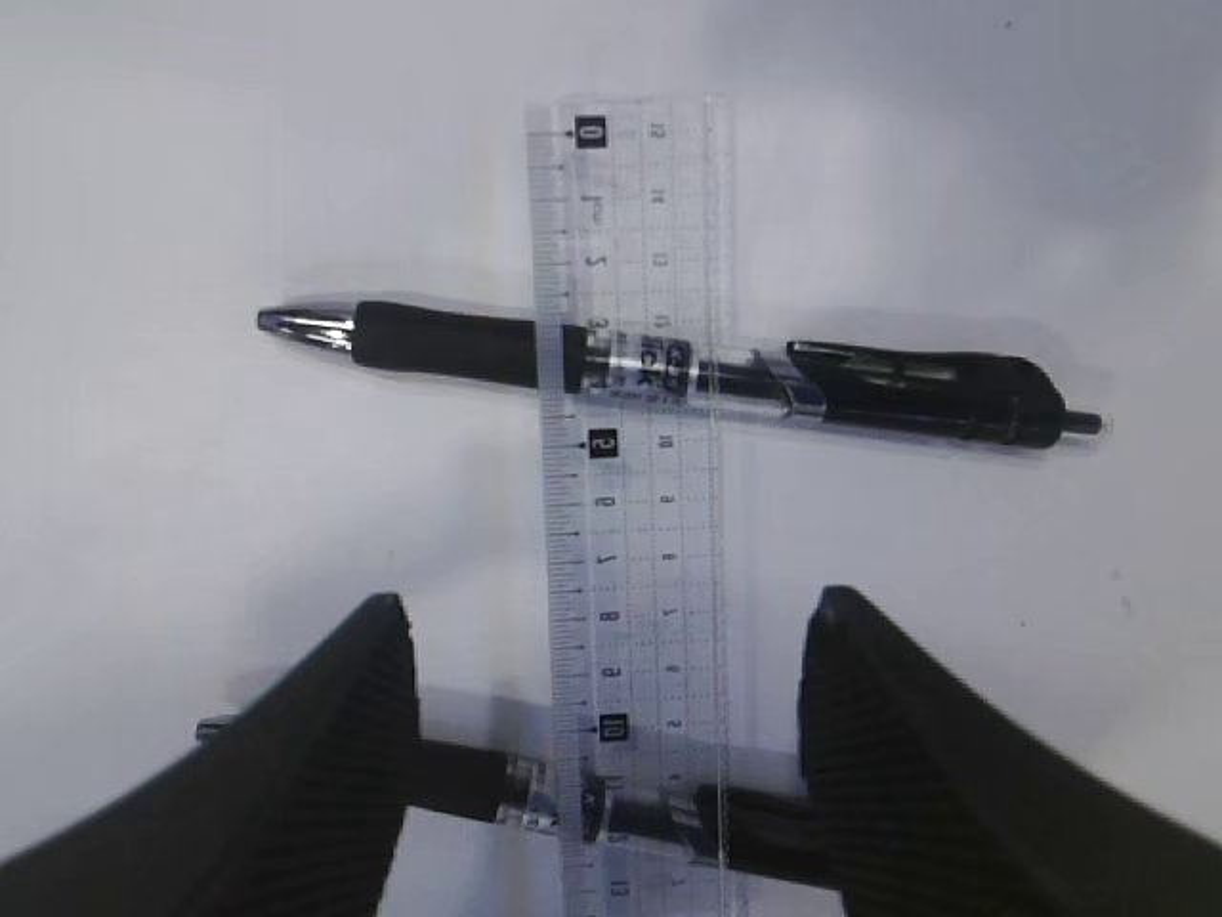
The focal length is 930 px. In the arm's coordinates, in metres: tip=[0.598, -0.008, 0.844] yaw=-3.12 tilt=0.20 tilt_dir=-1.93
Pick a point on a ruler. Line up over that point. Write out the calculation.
Ruler: pixel (631, 172)
Where the gripper would land: (580, 502)
Gap right in the image ~ 0.008 m
Gap up in the image ~ 0.057 m
Image right, in the arm's axes = (cos(yaw), sin(yaw)) = (cos(-3.12), sin(-3.12)) = (-1.000, -0.022)
Image up, in the arm's axes = (-sin(yaw), cos(yaw)) = (0.022, -1.000)
Move = gap right * image right + gap up * image up = 0.008 * (-1.000, -0.022) + 0.057 * (0.022, -1.000) = (-0.007, -0.057) m
Goal = tip + move = (0.598, -0.008) + (-0.007, -0.057) = (0.591, -0.065) m
Distance to move = sqrt((-0.007)**2 + (-0.057)**2) = 0.057 m
Already lined up (within 0.02 m)? 0.057 >= 0.02, so no
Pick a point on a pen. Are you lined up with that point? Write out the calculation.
Pen: pixel (999, 400)
Where the gripper would land: (580, 502)
Gap right in the image ~ 0.072 m
Gap up in the image ~ 0.018 m
Image right, in the arm's axes = (cos(yaw), sin(yaw)) = (cos(-3.12), sin(-3.12)) = (-1.000, -0.022)
Image up, in the arm's axes = (-sin(yaw), cos(yaw)) = (0.022, -1.000)
Move = gap right * image right + gap up * image up = 0.072 * (-1.000, -0.022) + 0.018 * (0.022, -1.000) = (-0.072, -0.020) m
Goal = tip + move = (0.598, -0.008) + (-0.072, -0.020) = (0.526, -0.028) m
Distance to move = sqrt((-0.072)**2 + (-0.020)**2) = 0.075 m
Lined up (within 0.02 m)? 0.075 >= 0.02, so no
